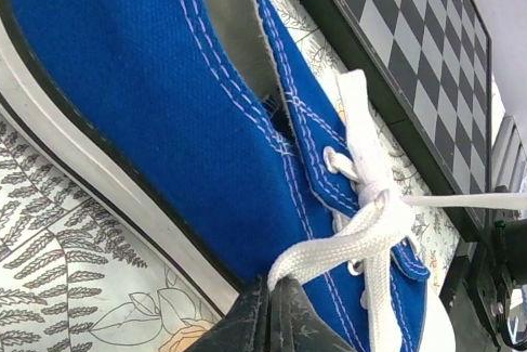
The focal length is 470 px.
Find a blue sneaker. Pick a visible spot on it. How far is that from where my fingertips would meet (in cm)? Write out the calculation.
Where the fingertips would meet: pixel (275, 289), depth ≈ 14.9 cm
Blue sneaker: pixel (141, 67), depth ≈ 11.3 cm
Forward = object depth - fingertip depth = 11.3 - 14.9 = -3.6 cm
Right of the fingertips ≈ -3.2 cm
Down from the fingertips ≈ -5.8 cm
Distance = √(forward² + right² + down²) = √((-3.6)² + (-3.2)² + (-5.8)²) = 7.5 cm
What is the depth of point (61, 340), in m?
0.130
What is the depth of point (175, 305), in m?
0.163
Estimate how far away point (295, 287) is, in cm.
12.9
